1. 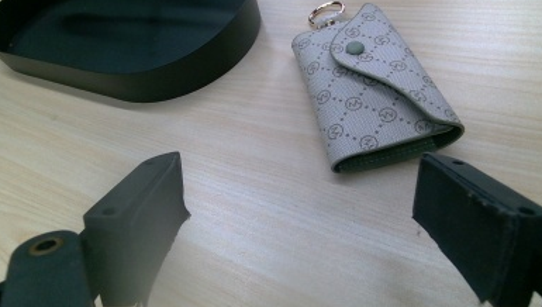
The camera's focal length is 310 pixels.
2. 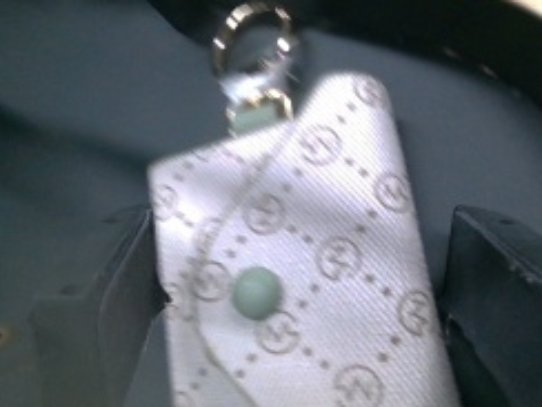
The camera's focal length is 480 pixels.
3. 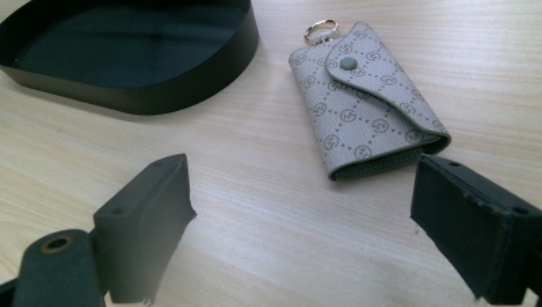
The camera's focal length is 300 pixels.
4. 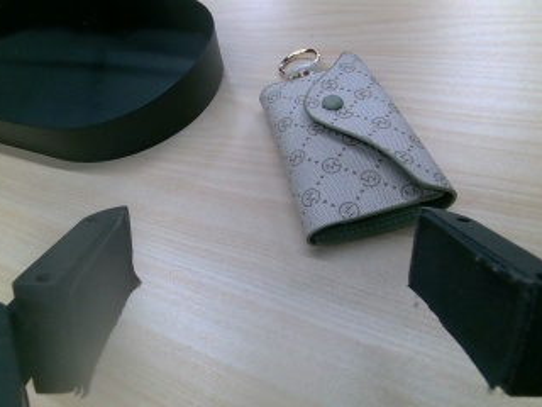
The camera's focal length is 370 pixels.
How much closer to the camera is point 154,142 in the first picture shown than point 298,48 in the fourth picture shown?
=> 0.064 m
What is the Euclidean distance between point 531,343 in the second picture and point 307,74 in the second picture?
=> ~0.089 m
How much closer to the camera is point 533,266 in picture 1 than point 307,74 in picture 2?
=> 0.069 m
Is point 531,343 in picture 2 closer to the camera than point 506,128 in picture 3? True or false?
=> true
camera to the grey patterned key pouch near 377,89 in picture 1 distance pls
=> ~0.161 m
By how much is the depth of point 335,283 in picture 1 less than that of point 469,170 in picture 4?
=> 0.054 m
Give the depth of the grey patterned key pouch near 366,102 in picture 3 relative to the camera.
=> ~0.164 m
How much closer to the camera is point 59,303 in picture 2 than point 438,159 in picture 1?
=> 0.023 m
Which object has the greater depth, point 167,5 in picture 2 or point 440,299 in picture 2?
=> point 167,5 in picture 2
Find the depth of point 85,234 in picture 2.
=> ~0.149 m
